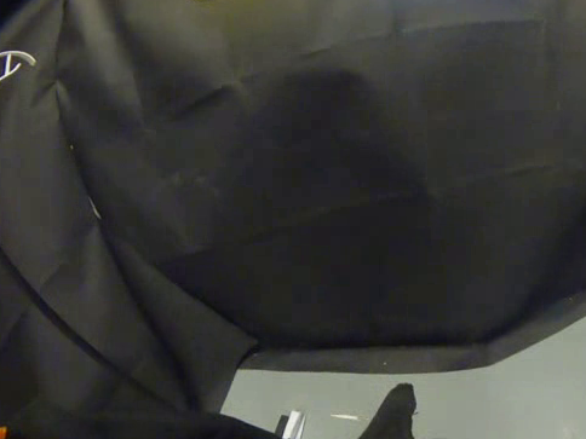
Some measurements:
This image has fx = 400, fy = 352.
- Let me know the depth of pixel (166,168). (in inches) Leave out the unit.
= 36.5
- Can you tell how far pixel (271,374) is from the camera in inches? Leave out the unit.
= 46.2
- Does the camera see pixel (440,203) from a shorter distance than pixel (446,350)?
= Yes
- From where this photo was taken, how far away is pixel (375,76) in inches? Leave out the unit.
= 27.6
- How far is pixel (568,40) from where the picture was taken in inches? Leave out the unit.
= 22.8
